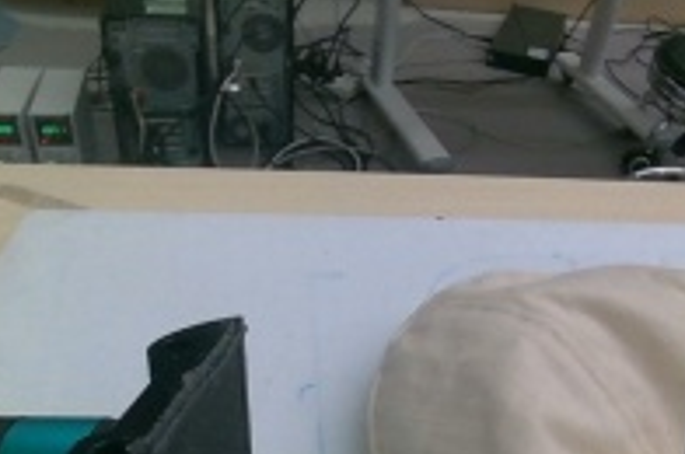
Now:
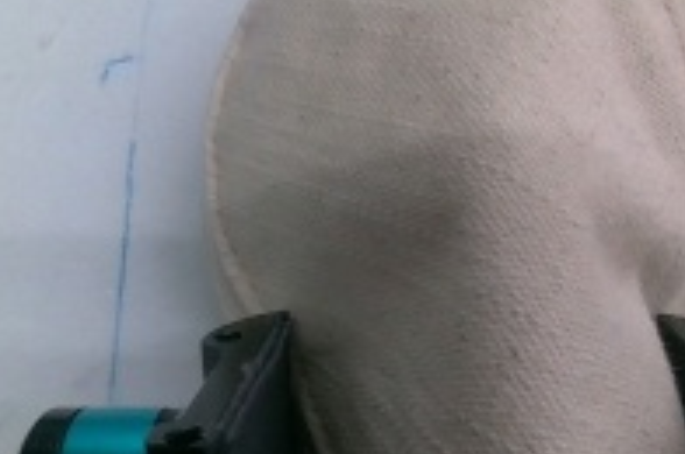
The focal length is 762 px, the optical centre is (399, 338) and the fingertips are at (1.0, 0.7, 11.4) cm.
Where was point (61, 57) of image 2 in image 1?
[277, 388]
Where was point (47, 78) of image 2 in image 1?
[272, 399]
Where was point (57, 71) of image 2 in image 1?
[276, 395]
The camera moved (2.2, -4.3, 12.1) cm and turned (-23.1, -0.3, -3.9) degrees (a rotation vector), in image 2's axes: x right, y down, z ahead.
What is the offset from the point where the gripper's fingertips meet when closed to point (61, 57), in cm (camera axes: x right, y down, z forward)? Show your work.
Match in image 1: (277, 388)
Lens distortion: small
Without the rotation = (277, 388) rotated by (23.1, 0.3, 3.9) degrees = (282, 62)
Disparity in x = 282 − 61 = 221 px
Pixels from centre = 282 − 399 = -117 px
Depth = (focal length × move right − pixels from centre × move ahead) / disparity = (762 × 2.2 − (-117) × 12.1) / 221 = (1676.4 − (-1415.7)) / 221 = 3092.1 / 221 = 14.0 cm
Right of the camera = (x − centre x) × depth / focal length = (61 − 399) × 14.0 / 762 = -6.2 cm
Down from the camera = (y − centre y) × depth / focal length = (57 − 338) × 14.0 / 762 = -5.2 cm
From the fingertips = (right, down, depth) − fingertips = (-6.2, -5.2, 14.0) − (1.0, 0.7, 11.4) = (-7.2, -5.9, 2.6) cm
If I closed now, would that point be between the fingertips? no
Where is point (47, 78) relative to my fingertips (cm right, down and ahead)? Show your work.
Match in image 1: (272, 399)
Lens distortion: small
Without the rotation = (272, 399) rotated by (23.1, 0.3, 3.9) degrees = (276, 74)
Disparity in x = 276 − 47 = 229 px
Pixels from centre = 276 − 399 = -123 px
Depth = (focal length × move right − pixels from centre × move ahead) / disparity = (762 × 2.2 − (-123) × 12.1) / 229 = (1676.4 − (-1488.3)) / 229 = 3164.7 / 229 = 13.8 cm
Right of the camera = (x − centre x) × depth / focal length = (47 − 399) × 13.8 / 762 = -6.4 cm
Down from the camera = (y − centre y) × depth / focal length = (78 − 338) × 13.8 / 762 = -4.7 cm
From the fingertips = (right, down, depth) − fingertips = (-6.4, -4.7, 13.8) − (1.0, 0.7, 11.4) = (-7.4, -5.4, 2.4) cm
If I closed now, would that point be between the fingertips? no
